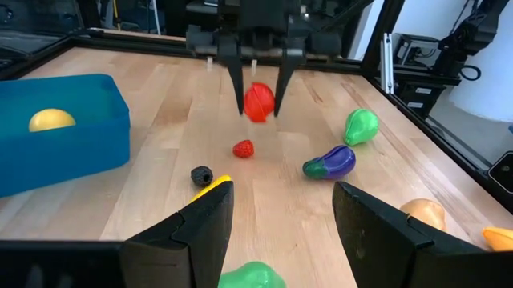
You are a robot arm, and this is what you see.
Prompt: how far do I still have to push forward to be even with the dark berry
Answer in inches. Digits only.
Response: 6.0

Prompt: How far is the yellow fruit at (422, 209) in front of your fingers, counting only the gripper's forward direction in inches? Digits only.
Response: 4.8

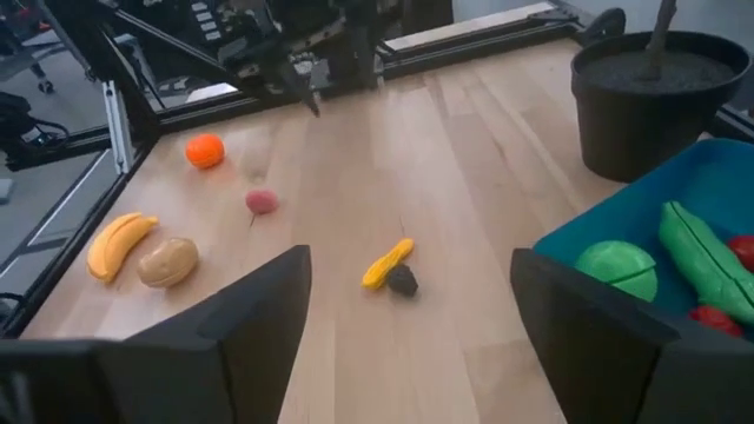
Prompt: how far do I still have to push forward to be even with the green cucumber
Answer in inches. Digits only.
Response: 4.8

